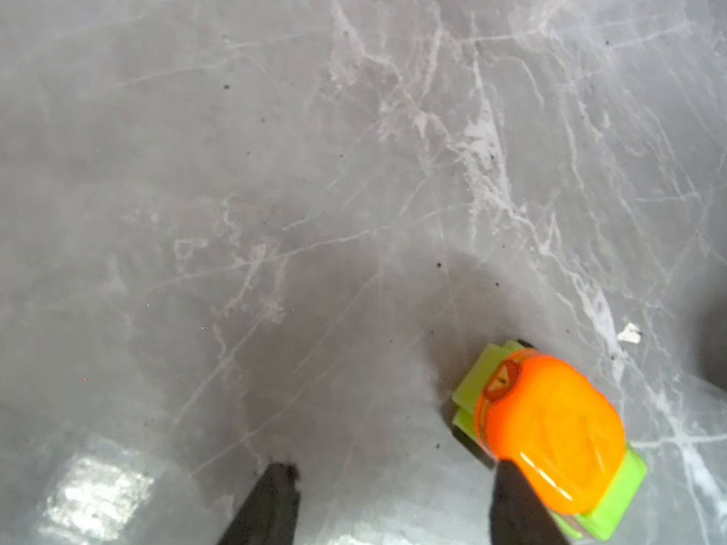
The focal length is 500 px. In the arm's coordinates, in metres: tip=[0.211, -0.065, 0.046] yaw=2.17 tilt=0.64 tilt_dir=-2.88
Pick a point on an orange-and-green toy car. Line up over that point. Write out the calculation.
Orange-and-green toy car: at (547, 440)
Spot straight below the gripper: (353, 433)
Gap right in the picture ≈ 0.034 m
Gap up in the picture ≈ 0.006 m
Picture right, in the arm's axes = (cos(yaw), sin(yaw)) = (cos(2.17), sin(2.17)) = (-0.564, 0.826)
Picture up, in the arm's axes = (-sin(yaw), cos(yaw)) = (-0.826, -0.564)
Move = gap right × picture right + gap up × picture up = 0.034 × (-0.564, 0.826) + 0.006 × (-0.826, -0.564) = (-0.024, 0.025) m
New position = tip + move = (0.211, -0.065) + (-0.024, 0.025) = (0.187, -0.040) m
Length of the move = √((-0.024)² + 0.025²) = 0.035 m
Lined up to begin with (within 0.02 m)? 0.035 ≥ 0.02, so no
